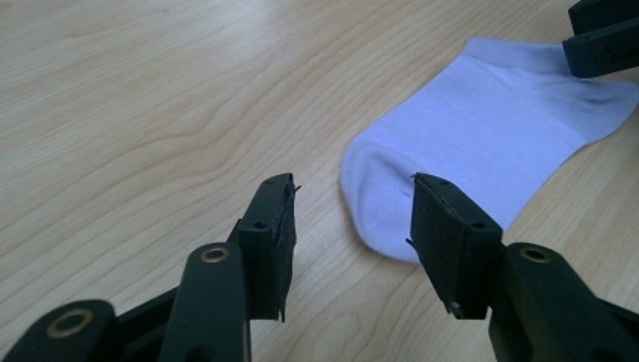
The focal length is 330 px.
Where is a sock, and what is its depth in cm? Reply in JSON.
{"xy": [504, 115], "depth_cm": 18.2}
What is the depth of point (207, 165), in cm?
16.1
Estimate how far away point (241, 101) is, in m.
0.180
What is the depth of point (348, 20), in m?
0.217
